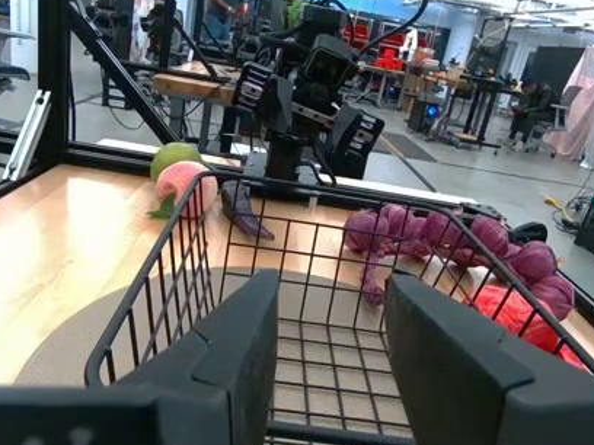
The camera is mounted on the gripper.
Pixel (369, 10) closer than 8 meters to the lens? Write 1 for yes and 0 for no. 1
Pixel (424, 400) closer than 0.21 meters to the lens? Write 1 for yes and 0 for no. 1
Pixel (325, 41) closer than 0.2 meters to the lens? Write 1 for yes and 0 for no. 0
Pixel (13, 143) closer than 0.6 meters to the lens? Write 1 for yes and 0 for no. 0
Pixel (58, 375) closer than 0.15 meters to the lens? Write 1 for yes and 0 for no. 0
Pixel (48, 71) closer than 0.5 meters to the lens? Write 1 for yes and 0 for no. 0
